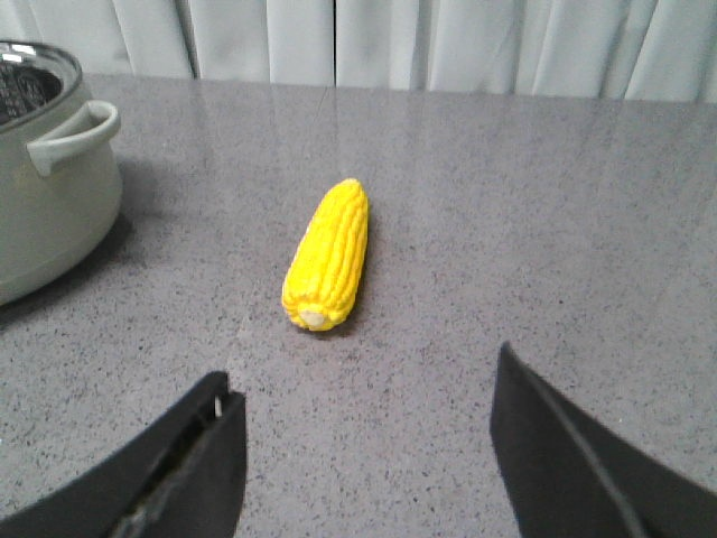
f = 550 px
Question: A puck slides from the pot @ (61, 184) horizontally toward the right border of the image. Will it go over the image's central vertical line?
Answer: yes

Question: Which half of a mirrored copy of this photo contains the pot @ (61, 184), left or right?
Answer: right

